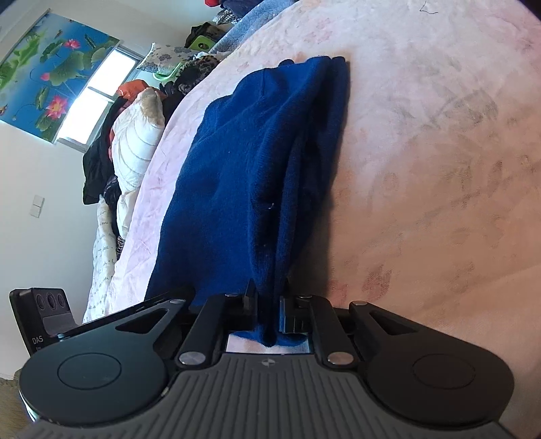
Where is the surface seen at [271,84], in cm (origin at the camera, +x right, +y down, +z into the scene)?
(0.3, -12.4, 19.7)

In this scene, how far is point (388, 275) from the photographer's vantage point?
111 mm

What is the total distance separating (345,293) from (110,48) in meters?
2.81

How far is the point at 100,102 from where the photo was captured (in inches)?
67.47

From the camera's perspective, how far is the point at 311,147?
0.15 m

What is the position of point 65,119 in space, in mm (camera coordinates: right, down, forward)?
(-1729, -907, 1492)

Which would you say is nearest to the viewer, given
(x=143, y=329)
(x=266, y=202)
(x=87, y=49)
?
(x=143, y=329)

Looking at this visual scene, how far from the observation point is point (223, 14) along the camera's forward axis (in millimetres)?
1140

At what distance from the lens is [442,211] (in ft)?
0.32

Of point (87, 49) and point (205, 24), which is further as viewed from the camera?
point (205, 24)

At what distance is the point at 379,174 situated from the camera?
5.27 inches

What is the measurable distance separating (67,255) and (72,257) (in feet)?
0.17

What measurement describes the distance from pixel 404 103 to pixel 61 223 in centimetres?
229.8

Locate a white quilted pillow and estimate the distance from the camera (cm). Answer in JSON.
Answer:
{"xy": [135, 145], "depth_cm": 66.5}

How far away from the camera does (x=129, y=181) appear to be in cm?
74.3

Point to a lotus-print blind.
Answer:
[50, 74]

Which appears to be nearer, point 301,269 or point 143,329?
point 143,329

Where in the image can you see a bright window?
[98, 98]

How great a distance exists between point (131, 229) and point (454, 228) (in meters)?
0.66

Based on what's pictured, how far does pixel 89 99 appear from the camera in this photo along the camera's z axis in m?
1.64
